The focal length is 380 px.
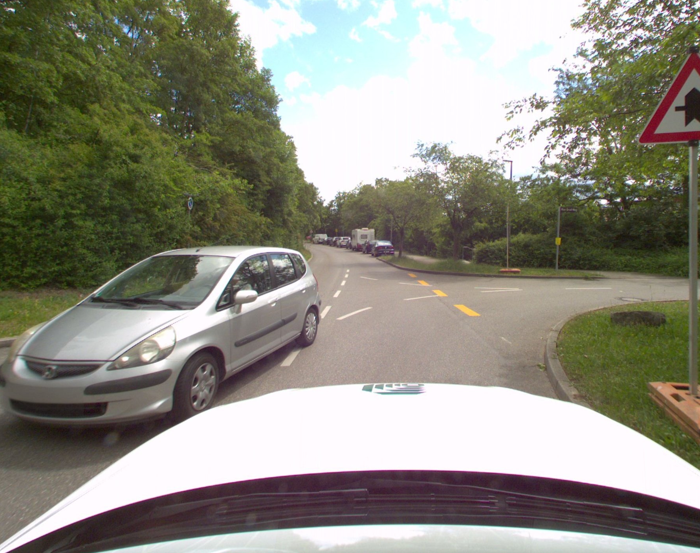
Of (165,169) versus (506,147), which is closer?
(506,147)

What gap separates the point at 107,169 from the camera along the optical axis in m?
9.71

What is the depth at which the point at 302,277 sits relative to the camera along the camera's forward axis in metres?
6.09

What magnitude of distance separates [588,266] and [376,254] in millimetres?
19574

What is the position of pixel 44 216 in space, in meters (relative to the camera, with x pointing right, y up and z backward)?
(-5.94, 1.19, -8.07)

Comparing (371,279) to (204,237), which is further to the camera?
(371,279)

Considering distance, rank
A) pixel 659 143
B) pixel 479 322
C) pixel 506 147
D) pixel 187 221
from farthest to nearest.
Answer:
1. pixel 187 221
2. pixel 479 322
3. pixel 506 147
4. pixel 659 143

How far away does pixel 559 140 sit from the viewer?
5002 mm

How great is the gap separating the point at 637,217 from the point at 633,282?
6725 millimetres

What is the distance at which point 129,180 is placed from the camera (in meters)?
9.35

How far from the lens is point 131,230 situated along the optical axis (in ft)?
32.0

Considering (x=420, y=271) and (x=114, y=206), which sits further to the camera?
(x=420, y=271)

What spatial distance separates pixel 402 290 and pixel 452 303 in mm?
3052

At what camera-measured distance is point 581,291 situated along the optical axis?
11.0 m

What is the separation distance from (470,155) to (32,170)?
15136 millimetres

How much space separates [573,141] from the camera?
5.13m

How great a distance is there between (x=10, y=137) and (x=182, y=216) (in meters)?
4.49

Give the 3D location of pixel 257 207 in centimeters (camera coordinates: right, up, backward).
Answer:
(-455, 347, -1946)

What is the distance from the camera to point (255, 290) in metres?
4.35

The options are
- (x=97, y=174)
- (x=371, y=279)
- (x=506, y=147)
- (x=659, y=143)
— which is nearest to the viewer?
(x=659, y=143)

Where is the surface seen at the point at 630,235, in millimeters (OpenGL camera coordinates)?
(14627, 2050, -18345)

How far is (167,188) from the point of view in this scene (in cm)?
1135

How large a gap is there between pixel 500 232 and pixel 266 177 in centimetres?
1678
